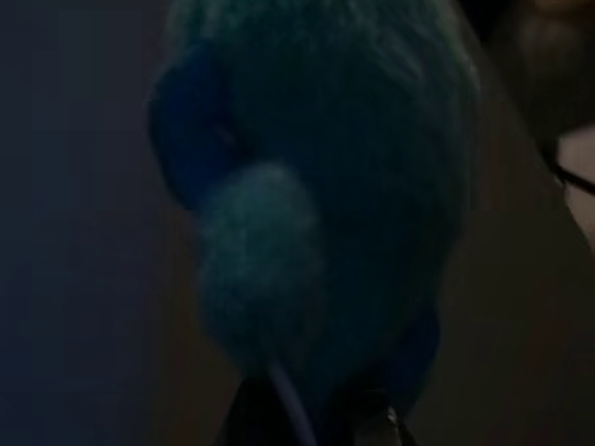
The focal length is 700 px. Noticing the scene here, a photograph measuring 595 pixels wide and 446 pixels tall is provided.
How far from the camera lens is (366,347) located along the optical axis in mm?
94

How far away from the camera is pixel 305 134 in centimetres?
9.7

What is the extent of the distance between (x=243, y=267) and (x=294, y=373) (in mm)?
15

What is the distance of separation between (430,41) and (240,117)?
0.099 ft

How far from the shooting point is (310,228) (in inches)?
3.65

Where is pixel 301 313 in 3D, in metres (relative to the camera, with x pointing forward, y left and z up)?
(0.089, 0.000, -0.012)

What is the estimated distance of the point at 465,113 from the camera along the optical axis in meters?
0.11

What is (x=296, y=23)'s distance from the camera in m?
0.10

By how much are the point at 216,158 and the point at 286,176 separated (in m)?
0.01

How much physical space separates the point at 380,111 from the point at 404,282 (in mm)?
24

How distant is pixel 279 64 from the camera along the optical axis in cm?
9.7

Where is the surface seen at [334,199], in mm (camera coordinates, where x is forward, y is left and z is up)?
(96, -5, 3)

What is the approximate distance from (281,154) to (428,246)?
25 millimetres

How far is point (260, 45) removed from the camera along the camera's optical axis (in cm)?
9.8

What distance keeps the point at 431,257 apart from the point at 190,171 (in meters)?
0.04

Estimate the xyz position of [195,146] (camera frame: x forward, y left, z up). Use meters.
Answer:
(0.099, 0.014, 0.011)

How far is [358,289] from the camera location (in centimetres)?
9.5

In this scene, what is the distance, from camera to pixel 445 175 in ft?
0.33
